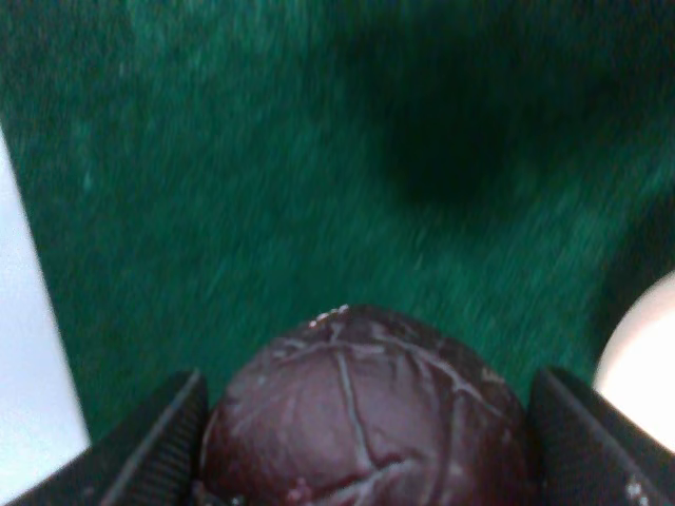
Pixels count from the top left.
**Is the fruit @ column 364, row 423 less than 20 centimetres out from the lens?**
yes

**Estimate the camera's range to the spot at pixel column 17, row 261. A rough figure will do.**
~32 centimetres

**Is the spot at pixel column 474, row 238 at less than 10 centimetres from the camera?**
no

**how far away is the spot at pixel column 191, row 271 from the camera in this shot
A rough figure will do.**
~29 centimetres

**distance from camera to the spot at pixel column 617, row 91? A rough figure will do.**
~21 centimetres

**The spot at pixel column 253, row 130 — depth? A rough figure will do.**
~27 centimetres

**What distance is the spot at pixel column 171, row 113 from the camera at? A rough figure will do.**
~28 centimetres

